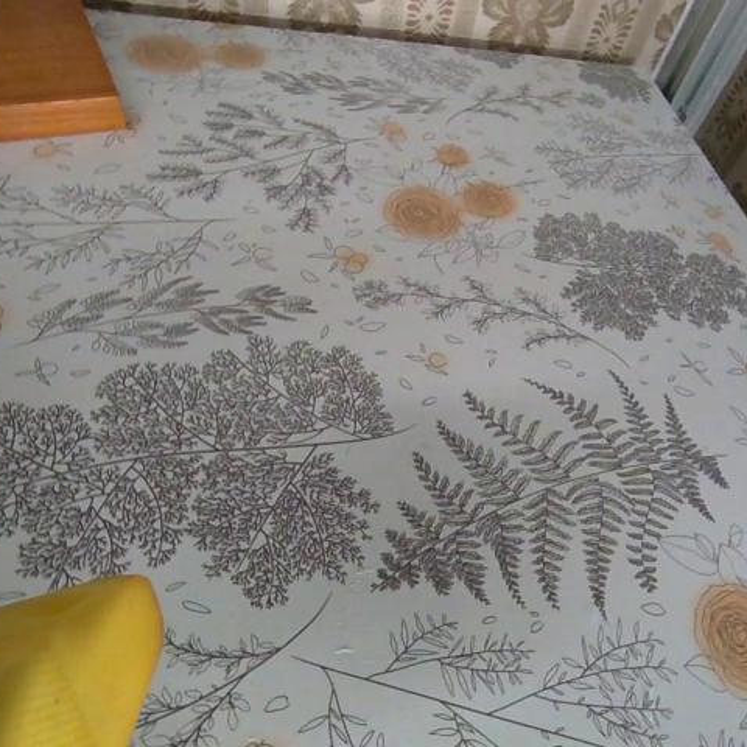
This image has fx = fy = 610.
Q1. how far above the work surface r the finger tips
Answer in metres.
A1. 0.116 meters.

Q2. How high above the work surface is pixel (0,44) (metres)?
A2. 0.018 meters.

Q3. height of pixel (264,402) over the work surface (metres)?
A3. 0.000 meters.

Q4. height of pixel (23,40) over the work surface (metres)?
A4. 0.018 meters.

